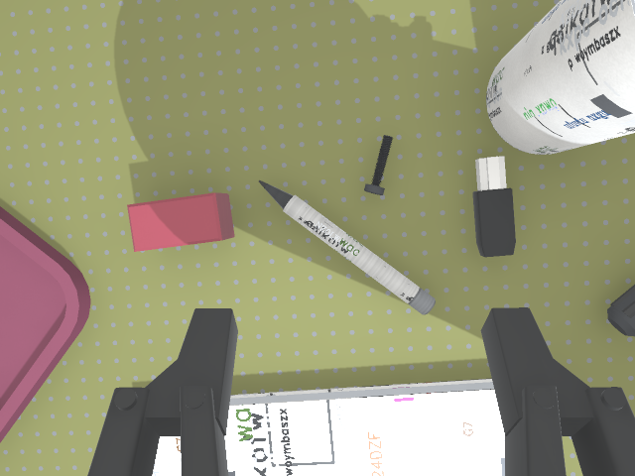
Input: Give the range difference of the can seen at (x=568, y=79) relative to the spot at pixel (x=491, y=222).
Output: -8.0 centimeters.
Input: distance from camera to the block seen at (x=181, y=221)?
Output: 22.9 centimeters.
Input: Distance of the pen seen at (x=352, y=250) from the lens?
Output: 24.0 centimeters.
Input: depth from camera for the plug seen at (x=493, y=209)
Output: 23.2 centimeters.
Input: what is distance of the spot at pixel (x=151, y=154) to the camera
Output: 25.4 centimeters.
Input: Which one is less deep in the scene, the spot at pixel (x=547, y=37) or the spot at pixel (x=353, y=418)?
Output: The spot at pixel (x=547, y=37).
